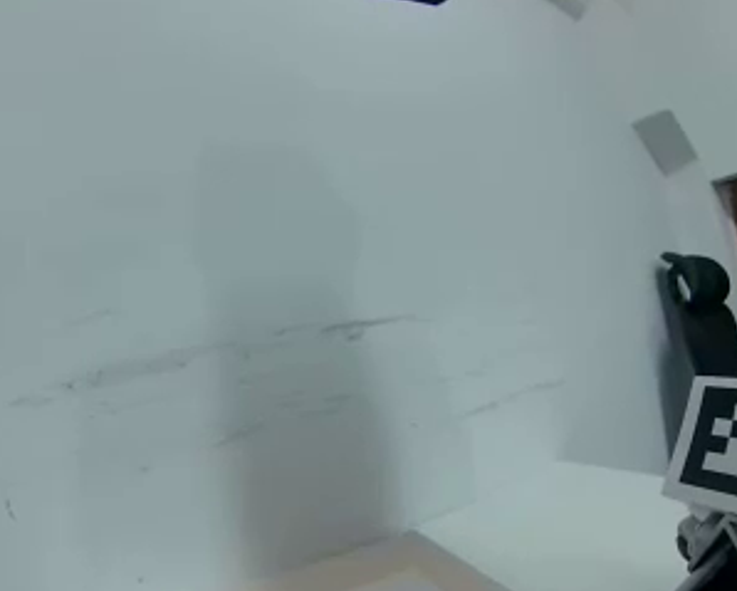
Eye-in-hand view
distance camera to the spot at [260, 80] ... 53.9 centimetres
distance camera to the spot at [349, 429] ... 44.9 centimetres
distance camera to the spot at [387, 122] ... 62.7 centimetres
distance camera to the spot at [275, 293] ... 45.3 centimetres
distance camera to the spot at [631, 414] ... 82.9 centimetres
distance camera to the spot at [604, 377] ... 78.0 centimetres
